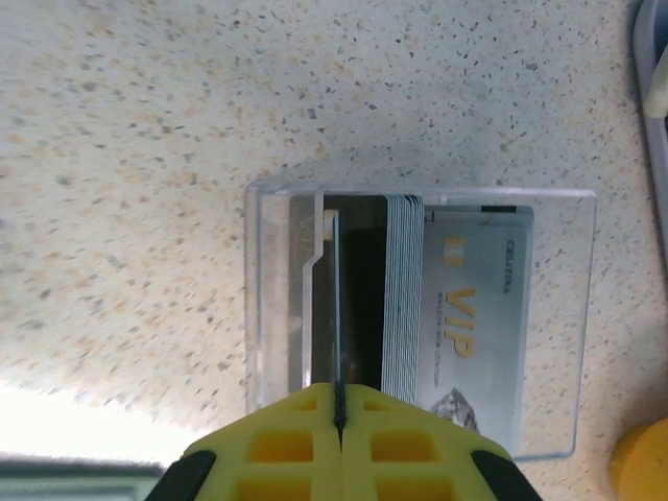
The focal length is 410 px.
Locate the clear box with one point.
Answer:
[277,313]

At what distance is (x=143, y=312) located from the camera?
0.16 m

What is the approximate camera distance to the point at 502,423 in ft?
0.47

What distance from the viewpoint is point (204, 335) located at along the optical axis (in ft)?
0.56

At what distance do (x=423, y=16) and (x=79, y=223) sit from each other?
0.17 meters

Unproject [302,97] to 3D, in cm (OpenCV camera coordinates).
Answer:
(-1.4, -6.6, 17.2)

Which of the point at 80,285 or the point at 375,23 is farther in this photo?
the point at 375,23

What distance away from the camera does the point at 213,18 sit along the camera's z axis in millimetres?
157

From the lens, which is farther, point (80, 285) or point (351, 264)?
point (80, 285)

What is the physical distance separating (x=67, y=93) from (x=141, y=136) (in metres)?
0.03

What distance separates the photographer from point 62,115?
0.475 feet

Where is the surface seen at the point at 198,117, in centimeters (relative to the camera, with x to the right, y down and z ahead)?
(-5.4, -5.4, 16.0)

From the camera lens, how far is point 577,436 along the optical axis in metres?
0.25

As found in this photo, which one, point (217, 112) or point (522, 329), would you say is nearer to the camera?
point (522, 329)

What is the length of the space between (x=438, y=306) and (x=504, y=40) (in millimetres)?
141

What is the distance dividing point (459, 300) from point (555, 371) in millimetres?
130

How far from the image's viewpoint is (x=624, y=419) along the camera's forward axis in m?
0.26

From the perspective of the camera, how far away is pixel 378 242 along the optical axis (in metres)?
0.13
